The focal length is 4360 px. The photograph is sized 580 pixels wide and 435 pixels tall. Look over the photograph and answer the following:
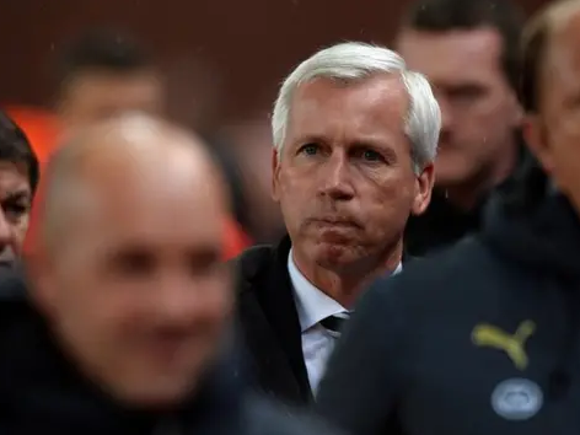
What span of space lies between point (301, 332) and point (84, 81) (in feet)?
13.0

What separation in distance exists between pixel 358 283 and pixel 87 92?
3382mm

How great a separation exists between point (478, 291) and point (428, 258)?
30 cm

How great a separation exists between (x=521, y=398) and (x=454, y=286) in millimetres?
377

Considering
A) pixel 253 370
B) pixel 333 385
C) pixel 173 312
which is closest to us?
pixel 173 312

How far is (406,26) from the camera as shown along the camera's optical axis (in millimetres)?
12388

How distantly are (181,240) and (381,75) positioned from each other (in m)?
4.03

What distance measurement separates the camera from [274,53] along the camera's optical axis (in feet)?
63.4

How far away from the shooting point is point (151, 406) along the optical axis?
18.3ft

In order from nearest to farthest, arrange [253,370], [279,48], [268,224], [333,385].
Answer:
[333,385], [253,370], [268,224], [279,48]

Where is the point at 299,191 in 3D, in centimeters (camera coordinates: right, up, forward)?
(2, 6, 927)

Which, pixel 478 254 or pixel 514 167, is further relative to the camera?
pixel 514 167

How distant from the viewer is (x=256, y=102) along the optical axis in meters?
17.4

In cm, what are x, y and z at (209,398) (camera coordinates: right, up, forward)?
(-10, -24, 568)

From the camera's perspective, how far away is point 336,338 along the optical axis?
9046 mm

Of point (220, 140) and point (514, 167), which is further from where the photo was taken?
point (220, 140)

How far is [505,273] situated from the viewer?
7.25 metres

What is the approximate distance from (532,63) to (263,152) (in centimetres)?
643

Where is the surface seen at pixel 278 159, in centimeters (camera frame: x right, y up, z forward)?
(-3, 13, 958)

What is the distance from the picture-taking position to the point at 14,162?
9.83m

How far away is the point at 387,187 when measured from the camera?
933 centimetres

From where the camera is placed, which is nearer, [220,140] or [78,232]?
[78,232]

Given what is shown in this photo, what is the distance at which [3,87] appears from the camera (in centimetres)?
1978
